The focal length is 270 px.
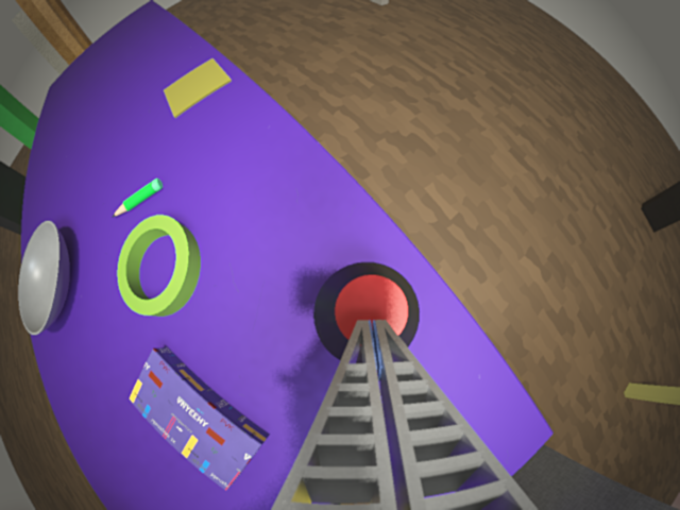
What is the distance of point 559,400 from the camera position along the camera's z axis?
2.792 feet

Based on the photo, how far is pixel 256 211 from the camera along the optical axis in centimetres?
26.3

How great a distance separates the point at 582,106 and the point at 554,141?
2.524ft

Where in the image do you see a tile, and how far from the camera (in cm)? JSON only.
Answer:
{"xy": [196, 86], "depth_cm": 32.3}

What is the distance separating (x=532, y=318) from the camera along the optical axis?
96.6 centimetres

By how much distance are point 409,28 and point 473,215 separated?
1.600 m

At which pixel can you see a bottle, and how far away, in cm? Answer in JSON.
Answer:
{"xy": [364, 305], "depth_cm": 10.9}

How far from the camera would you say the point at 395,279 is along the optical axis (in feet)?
0.458

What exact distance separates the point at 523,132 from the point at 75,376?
1.960 meters

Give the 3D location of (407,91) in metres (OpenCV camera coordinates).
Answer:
(0.380, -0.918, 1.300)

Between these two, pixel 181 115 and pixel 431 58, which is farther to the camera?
pixel 431 58

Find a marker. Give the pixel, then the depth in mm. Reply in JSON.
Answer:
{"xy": [139, 197], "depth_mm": 266}

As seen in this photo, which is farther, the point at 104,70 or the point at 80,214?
the point at 104,70

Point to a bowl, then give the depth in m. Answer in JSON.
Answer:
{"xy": [44, 278], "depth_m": 0.255}

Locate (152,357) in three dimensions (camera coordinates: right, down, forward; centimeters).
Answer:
(-18.0, 9.8, 20.3)

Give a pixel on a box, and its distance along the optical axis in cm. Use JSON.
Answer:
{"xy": [196, 418], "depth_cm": 18.8}

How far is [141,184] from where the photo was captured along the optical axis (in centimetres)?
28.5

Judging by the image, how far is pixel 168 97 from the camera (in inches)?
12.75

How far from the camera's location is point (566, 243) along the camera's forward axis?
1037 mm

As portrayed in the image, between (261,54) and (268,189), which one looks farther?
(261,54)

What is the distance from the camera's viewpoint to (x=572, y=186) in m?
1.114

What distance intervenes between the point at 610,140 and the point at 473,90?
1289 millimetres
